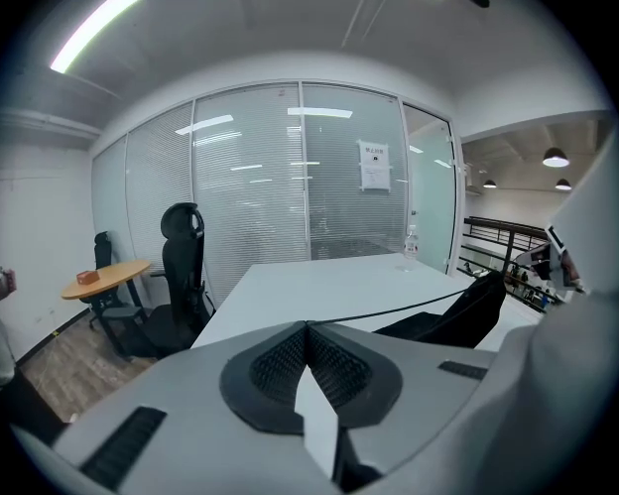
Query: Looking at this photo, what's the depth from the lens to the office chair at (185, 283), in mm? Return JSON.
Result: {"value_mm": 581}
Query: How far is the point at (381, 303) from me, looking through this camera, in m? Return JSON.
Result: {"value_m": 0.447}
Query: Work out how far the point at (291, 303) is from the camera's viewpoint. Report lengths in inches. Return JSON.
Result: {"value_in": 18.9}
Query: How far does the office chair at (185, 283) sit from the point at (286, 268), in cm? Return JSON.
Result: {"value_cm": 52.4}
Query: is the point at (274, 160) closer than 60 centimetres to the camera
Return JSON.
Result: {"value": false}
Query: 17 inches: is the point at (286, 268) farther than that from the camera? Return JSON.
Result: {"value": true}
